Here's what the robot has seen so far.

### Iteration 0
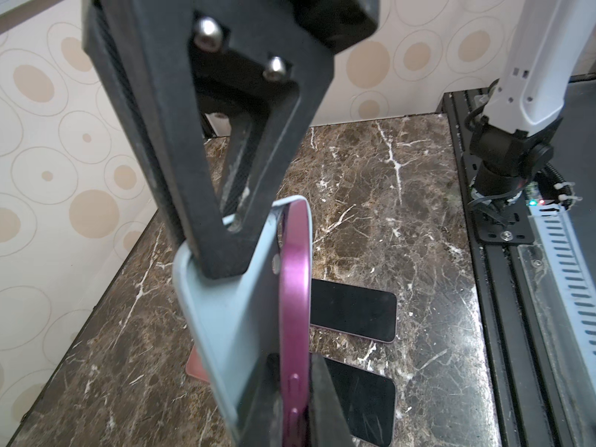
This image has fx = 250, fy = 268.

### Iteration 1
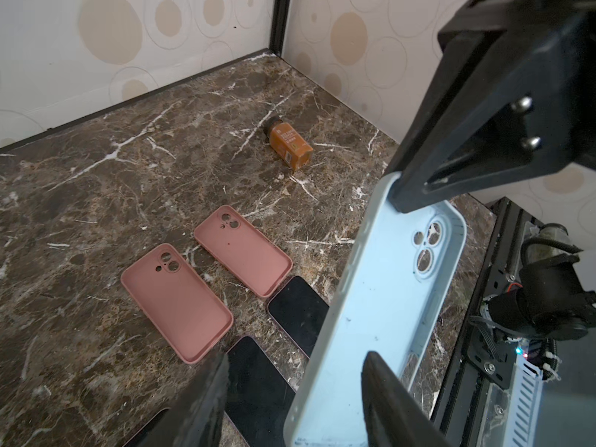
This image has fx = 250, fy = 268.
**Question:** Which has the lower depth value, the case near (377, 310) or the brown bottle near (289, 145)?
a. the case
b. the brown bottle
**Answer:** a.

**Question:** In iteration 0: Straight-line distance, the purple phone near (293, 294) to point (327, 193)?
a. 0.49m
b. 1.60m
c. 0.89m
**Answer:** a.

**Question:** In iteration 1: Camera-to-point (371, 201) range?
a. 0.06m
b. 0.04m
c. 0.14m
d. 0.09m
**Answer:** c.

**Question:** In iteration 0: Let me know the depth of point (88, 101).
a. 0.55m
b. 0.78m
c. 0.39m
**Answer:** a.

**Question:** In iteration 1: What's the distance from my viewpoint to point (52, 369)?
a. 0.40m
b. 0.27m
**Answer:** b.

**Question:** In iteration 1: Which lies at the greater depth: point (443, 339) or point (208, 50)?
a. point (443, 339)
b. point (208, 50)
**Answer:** b.

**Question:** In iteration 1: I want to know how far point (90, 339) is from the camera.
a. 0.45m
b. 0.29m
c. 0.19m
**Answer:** b.

